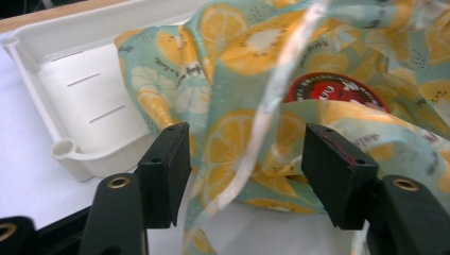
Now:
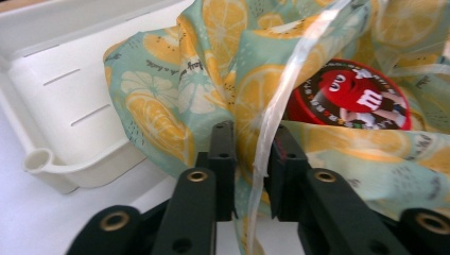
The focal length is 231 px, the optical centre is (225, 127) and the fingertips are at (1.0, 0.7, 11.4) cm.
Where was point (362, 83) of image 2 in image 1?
[349, 94]
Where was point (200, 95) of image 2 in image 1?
[197, 96]
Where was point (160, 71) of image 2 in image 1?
[166, 71]
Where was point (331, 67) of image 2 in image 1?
[323, 79]
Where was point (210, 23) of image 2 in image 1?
[211, 35]
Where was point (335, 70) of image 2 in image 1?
[326, 82]
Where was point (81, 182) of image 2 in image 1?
[96, 171]
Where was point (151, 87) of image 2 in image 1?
[156, 84]
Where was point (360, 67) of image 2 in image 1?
[348, 80]
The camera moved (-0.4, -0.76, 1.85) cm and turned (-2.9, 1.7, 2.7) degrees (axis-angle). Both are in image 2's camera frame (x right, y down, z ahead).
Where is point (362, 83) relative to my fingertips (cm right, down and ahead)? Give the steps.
Match in image 1: (349, 94)
Lens distortion: small
Without the rotation = (349, 94) rotated by (2.9, -1.7, -2.7) degrees = (339, 77)
Parallax in x = 339 − 362 = -23 px
Pixels from centre = 339 − 225 = 114 px
Depth = (focal length × move right − pixels from centre × move ahead) / parallax = (231 × (-0.4) − 114 × 1.85) / (-23) = (-92.4 − 210.9) / (-23) = -303.3 / (-23) = 13.2 cm
Right of the camera = (x − centre x) × depth / focal length = (362 − 225) × 13.2 / 231 = 7.8 cm
Down from the camera = (y − centre y) × depth / focal length = (83 − 127) × 13.2 / 231 = -2.5 cm
Offset = (right, down, depth) − fingertips = (7.8, -2.5, 13.2) − (1.0, 0.7, 11.4) = (6.8, -3.2, 1.8) cm
Between the fingers? no
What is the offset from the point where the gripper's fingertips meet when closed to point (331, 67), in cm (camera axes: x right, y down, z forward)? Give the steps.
Match in image 1: (323, 79)
Lens distortion: small
Without the rotation = (323, 79) rotated by (2.9, -1.7, -2.7) degrees = (314, 63)
Parallax in x = 314 − 331 = -17 px
Pixels from centre = 314 − 225 = 89 px
Depth = (focal length × move right − pixels from centre × move ahead) / parallax = (231 × (-0.4) − 89 × 1.85) / (-17) = (-92.4 − 164.65) / (-17) = -257.05 / (-17) = 15.1 cm
Right of the camera = (x − centre x) × depth / focal length = (331 − 225) × 15.1 / 231 = 6.9 cm
Down from the camera = (y − centre y) × depth / focal length = (67 − 127) × 15.1 / 231 = -3.9 cm
Offset = (right, down, depth) − fingertips = (6.9, -3.9, 15.1) − (1.0, 0.7, 11.4) = (5.9, -4.6, 3.7) cm
Between the fingers? no
